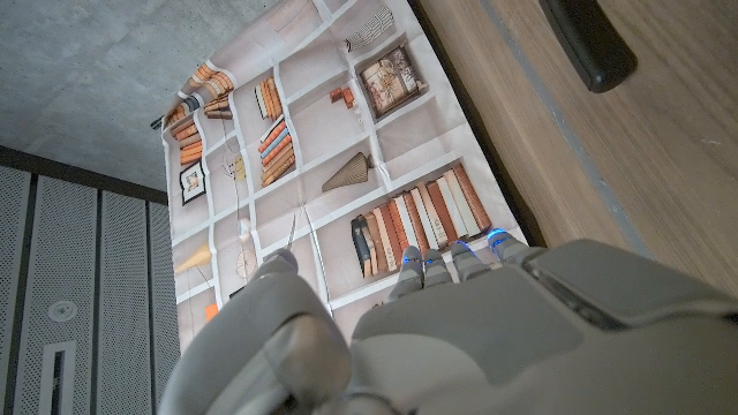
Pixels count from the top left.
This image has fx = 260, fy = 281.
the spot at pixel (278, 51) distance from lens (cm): 76
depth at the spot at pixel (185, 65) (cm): 93
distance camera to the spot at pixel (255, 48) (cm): 76
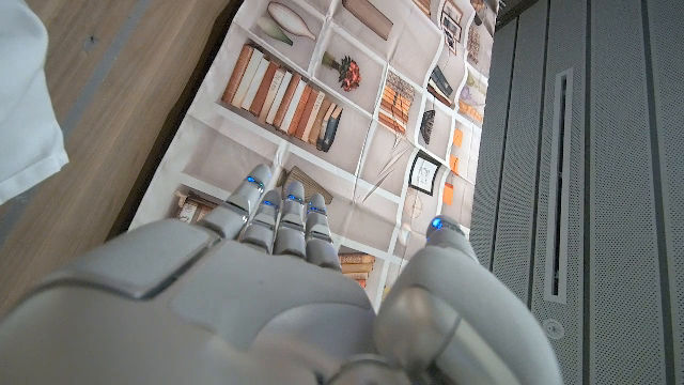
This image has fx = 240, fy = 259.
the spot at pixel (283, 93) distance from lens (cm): 54
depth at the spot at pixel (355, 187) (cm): 60
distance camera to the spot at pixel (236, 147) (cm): 49
